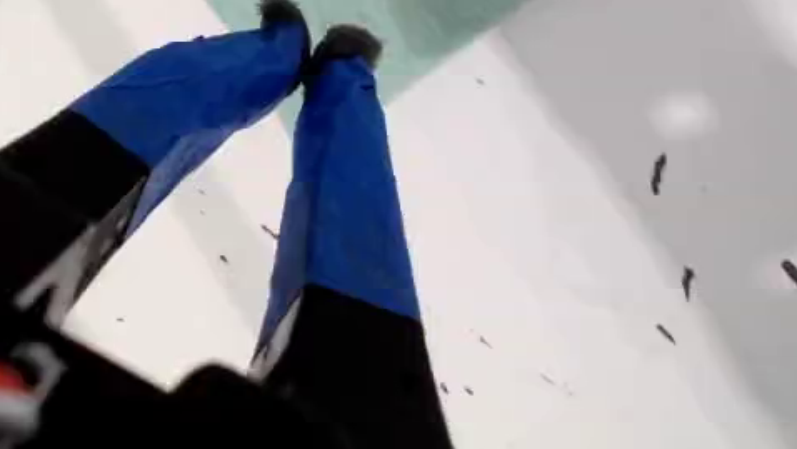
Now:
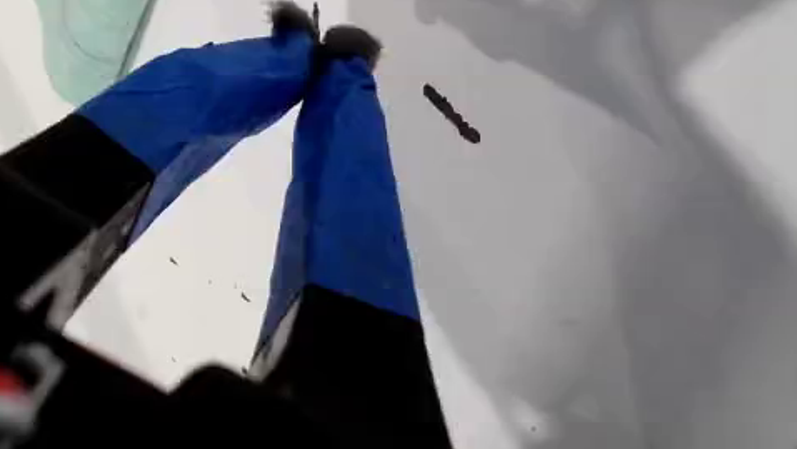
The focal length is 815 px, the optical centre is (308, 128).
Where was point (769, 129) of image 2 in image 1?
out of view
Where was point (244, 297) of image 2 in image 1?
hidden
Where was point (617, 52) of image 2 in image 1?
out of view
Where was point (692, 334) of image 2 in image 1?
out of view
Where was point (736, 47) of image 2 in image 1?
out of view
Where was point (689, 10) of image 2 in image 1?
out of view
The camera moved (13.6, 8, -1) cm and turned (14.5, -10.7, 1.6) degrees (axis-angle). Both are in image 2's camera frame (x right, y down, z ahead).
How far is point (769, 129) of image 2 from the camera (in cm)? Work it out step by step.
Same point in image 1: out of view, so can't triangulate
Depth ≈ 18.1 cm
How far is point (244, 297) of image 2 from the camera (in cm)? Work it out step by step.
Same point in image 1: hidden, so can't triangulate
Depth ≈ 33.5 cm
